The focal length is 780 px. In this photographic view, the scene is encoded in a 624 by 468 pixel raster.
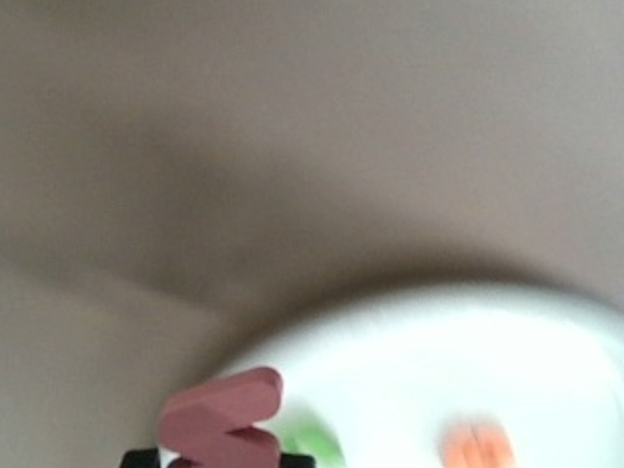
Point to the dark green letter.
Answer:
(316, 440)

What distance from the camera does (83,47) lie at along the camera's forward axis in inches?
7.93

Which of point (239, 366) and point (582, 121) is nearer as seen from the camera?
point (582, 121)

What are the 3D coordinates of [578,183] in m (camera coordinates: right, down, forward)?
(0.081, -0.016, 0.241)

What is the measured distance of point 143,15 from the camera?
199 millimetres

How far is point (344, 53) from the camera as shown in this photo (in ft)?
0.694

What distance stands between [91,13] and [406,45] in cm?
8.4

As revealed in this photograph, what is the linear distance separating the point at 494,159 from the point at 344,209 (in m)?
0.047

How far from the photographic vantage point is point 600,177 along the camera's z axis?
0.790 feet

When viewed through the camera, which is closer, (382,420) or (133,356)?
(133,356)

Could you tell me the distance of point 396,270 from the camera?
0.248m

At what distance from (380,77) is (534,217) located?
2.73 inches

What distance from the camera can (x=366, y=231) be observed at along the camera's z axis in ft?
0.785

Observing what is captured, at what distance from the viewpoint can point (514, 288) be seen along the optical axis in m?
0.256

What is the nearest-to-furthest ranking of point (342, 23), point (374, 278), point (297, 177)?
1. point (342, 23)
2. point (297, 177)
3. point (374, 278)

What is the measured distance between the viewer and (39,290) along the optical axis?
0.236 meters

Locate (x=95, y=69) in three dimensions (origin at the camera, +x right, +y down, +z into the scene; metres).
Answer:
(-0.058, -0.044, 0.205)
